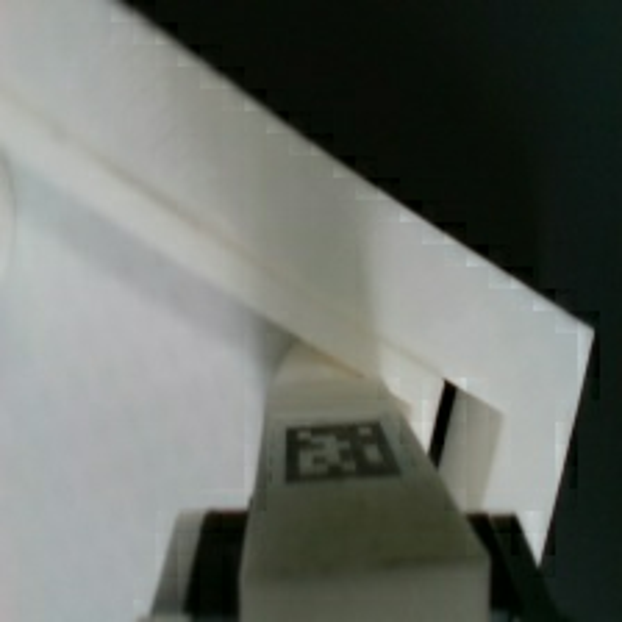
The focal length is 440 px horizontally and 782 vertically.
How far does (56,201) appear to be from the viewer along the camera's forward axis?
131mm

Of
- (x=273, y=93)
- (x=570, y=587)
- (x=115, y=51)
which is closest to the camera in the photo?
(x=115, y=51)

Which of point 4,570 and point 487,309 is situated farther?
point 4,570

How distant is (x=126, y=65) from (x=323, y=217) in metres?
0.050

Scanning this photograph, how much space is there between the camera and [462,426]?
13.6 centimetres

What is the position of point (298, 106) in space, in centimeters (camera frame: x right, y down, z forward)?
(-0.5, -3.4, 13.2)

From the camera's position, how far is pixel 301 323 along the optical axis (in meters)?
0.112

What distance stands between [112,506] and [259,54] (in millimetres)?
94

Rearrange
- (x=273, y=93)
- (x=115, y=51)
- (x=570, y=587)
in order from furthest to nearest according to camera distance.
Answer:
(x=570, y=587), (x=273, y=93), (x=115, y=51)

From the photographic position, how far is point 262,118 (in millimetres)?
105

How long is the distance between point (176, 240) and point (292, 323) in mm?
31

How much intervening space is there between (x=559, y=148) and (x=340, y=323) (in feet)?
0.265

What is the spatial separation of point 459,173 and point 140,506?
119 mm

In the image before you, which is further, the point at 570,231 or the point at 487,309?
the point at 570,231

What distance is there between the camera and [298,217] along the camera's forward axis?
0.108 m

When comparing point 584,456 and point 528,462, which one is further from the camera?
point 584,456

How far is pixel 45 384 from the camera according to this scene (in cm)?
13.7

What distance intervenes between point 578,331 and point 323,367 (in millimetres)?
68

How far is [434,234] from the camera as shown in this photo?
0.364 ft

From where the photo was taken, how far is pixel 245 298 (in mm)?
111

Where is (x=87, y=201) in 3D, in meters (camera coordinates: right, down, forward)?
(-0.055, -0.014, 0.106)

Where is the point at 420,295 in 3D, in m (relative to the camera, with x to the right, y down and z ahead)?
(0.027, -0.002, 0.113)

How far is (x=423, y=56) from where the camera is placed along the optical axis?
133 millimetres
